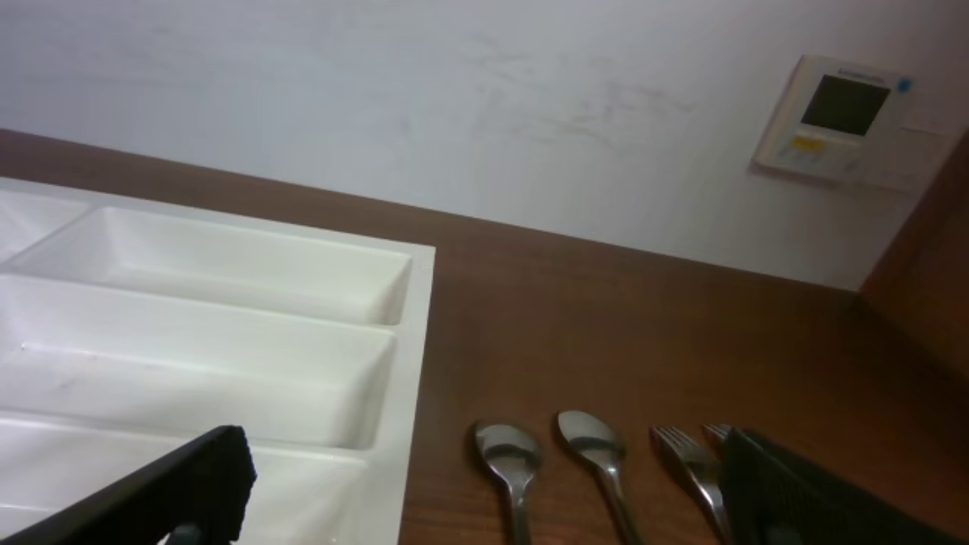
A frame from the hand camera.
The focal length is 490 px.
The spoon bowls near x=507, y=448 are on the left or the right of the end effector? right
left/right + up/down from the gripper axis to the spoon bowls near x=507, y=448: right: 1.7 centimetres; down: 16.0 centimetres
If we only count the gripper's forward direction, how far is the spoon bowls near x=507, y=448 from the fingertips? 16.3 centimetres
